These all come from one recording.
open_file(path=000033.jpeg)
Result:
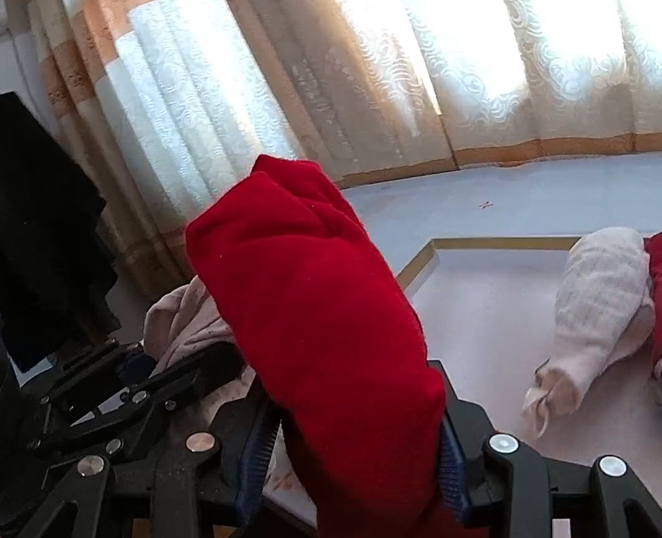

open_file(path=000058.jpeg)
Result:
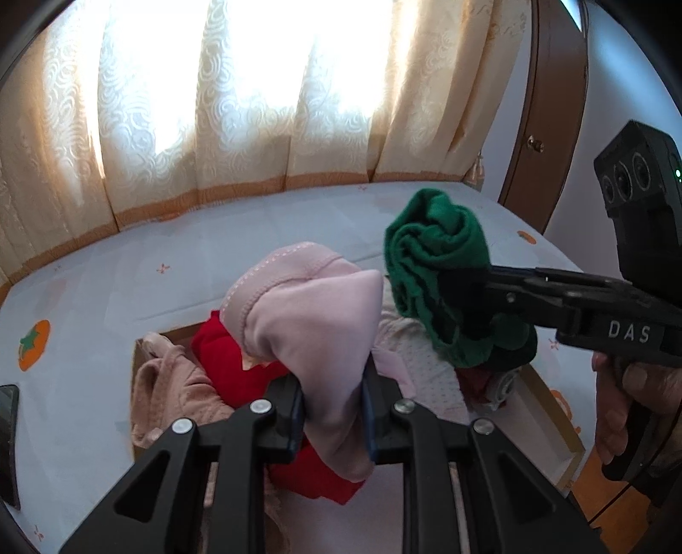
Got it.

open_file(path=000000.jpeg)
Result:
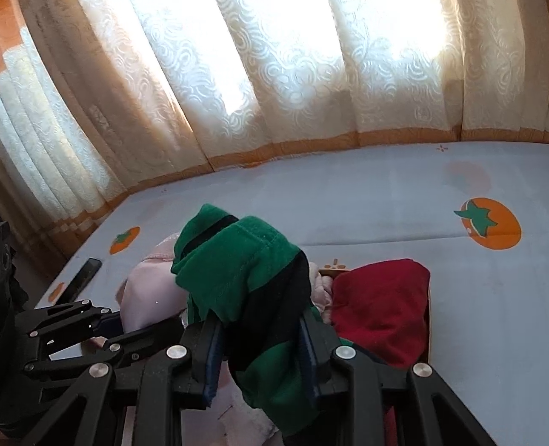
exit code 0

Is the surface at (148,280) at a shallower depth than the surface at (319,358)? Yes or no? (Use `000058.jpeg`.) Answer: No
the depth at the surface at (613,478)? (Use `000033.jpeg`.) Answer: ~55 mm
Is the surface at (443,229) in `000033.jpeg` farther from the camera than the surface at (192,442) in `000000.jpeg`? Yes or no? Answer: Yes
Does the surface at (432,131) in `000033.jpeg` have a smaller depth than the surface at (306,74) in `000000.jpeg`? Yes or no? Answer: No
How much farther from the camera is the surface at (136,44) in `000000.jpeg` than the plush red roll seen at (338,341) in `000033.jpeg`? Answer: 275 mm
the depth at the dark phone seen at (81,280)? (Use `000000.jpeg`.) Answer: ~397 mm
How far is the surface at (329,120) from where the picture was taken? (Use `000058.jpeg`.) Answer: ~337 mm
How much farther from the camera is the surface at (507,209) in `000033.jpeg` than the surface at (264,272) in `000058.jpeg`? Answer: 333 mm
